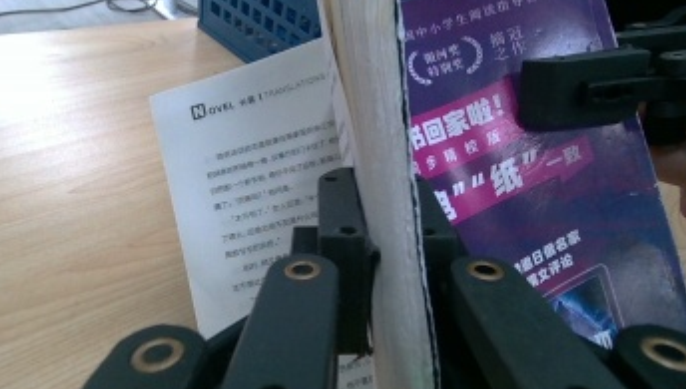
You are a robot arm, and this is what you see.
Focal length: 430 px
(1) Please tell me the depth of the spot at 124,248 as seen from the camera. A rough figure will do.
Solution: 0.22 m
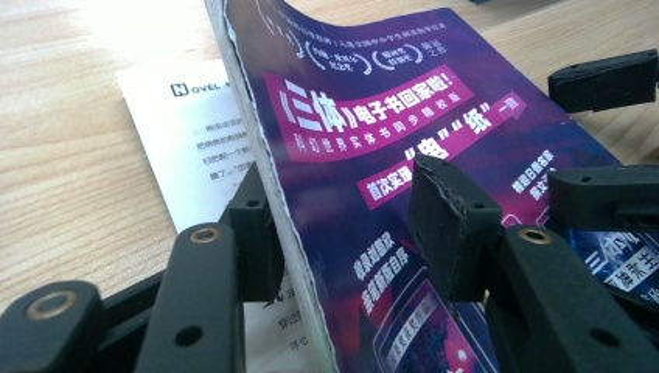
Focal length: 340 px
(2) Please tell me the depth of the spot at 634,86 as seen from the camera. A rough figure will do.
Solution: 0.16 m
